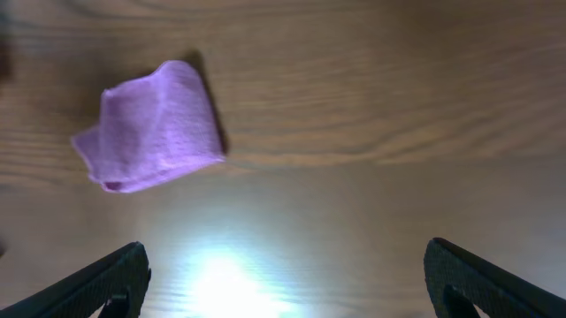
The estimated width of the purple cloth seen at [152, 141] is 16 centimetres.
